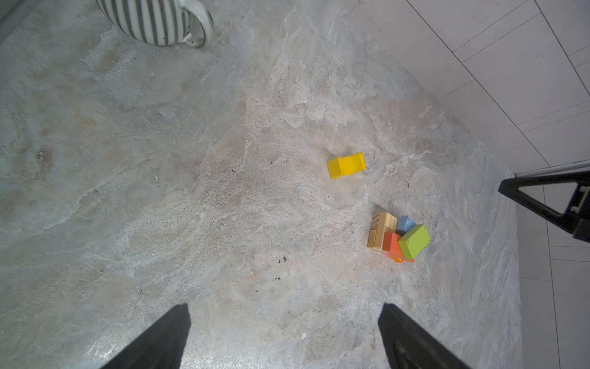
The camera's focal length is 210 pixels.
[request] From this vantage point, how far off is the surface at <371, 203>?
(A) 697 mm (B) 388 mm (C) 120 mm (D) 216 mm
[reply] (B)
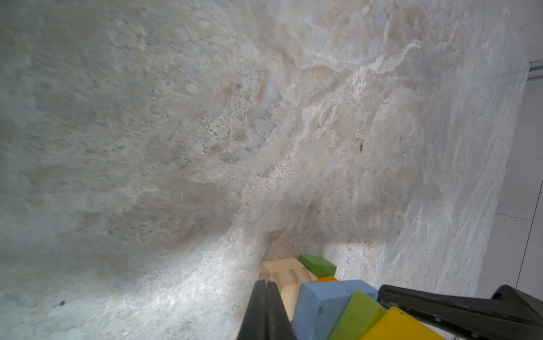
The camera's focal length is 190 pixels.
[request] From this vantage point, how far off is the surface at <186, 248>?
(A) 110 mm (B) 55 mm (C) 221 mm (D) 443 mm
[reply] (A)
